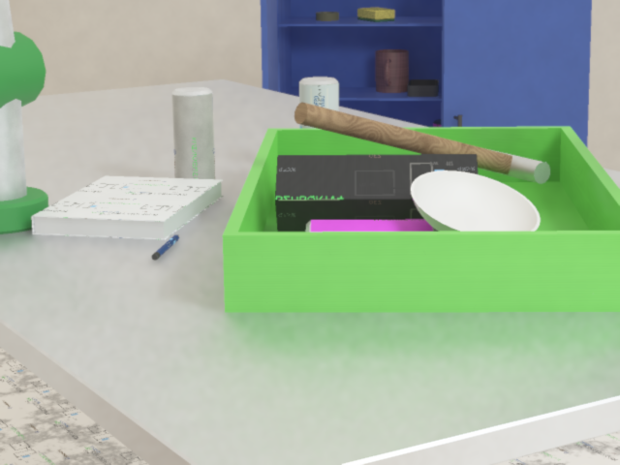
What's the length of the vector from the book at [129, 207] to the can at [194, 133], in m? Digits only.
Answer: 0.19
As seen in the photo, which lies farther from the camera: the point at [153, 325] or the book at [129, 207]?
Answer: book at [129, 207]
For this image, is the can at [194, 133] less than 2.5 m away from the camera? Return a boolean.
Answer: True
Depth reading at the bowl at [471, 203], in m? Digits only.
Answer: 1.53
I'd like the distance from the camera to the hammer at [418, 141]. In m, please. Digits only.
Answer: 1.70
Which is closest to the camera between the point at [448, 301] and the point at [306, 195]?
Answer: point at [448, 301]
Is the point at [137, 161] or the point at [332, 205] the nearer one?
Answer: point at [332, 205]
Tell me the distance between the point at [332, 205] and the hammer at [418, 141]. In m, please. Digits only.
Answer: 0.18
